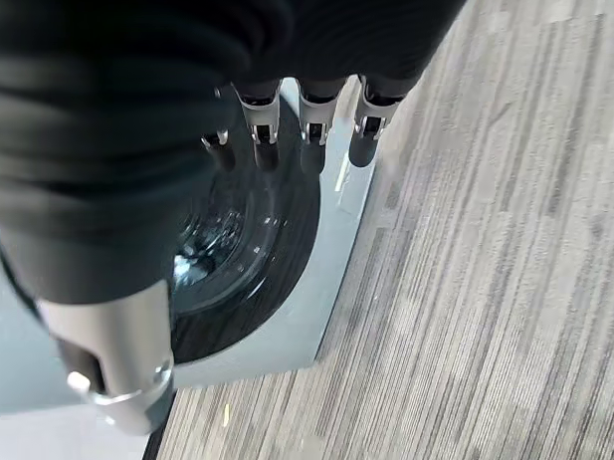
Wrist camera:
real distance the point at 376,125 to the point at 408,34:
3in
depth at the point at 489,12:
28in
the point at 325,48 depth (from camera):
3in
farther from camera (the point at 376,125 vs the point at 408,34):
the point at 376,125
